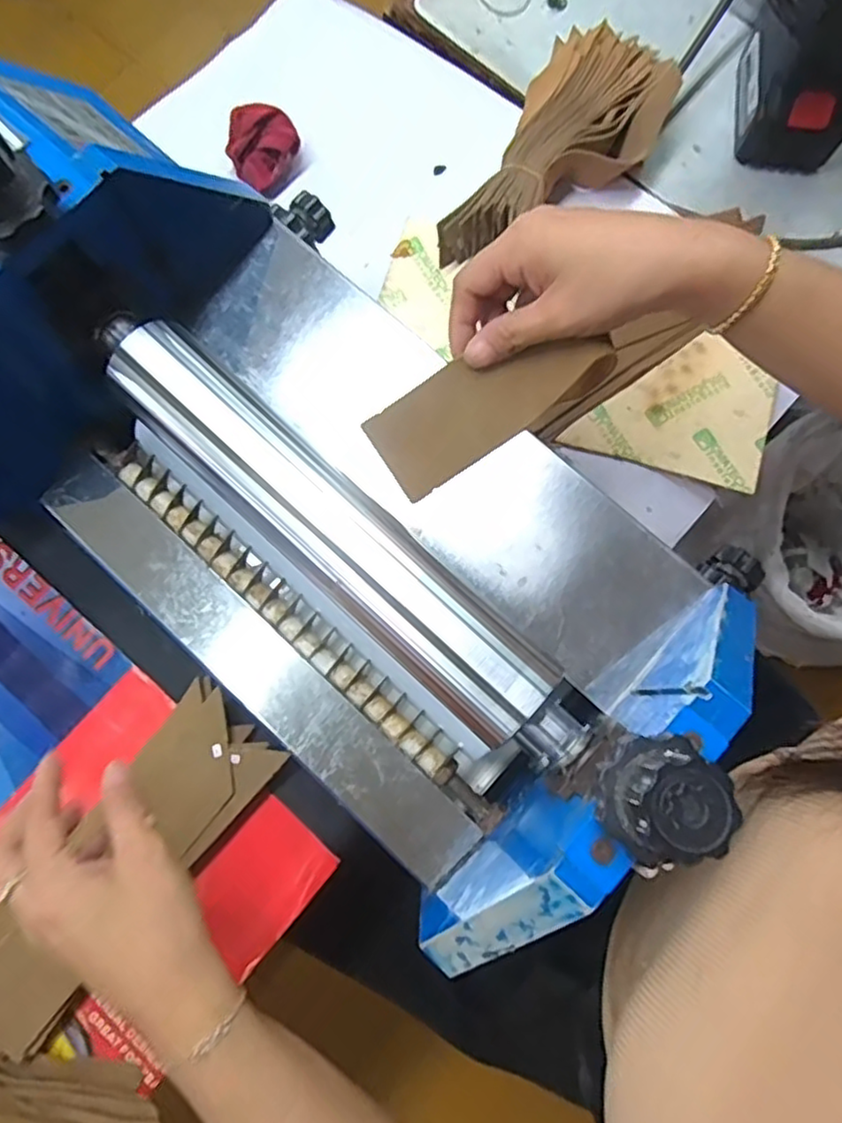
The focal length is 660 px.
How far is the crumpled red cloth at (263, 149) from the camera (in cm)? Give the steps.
Edge pixels: (264, 103), (264, 195)
Physical size ≈ 7.5 cm
Apparent size = 195 − 103 = 92 px
Depth = focal length × physical size ÷ apparent size = 660 × 7.5 ÷ 92 = 53.8 cm
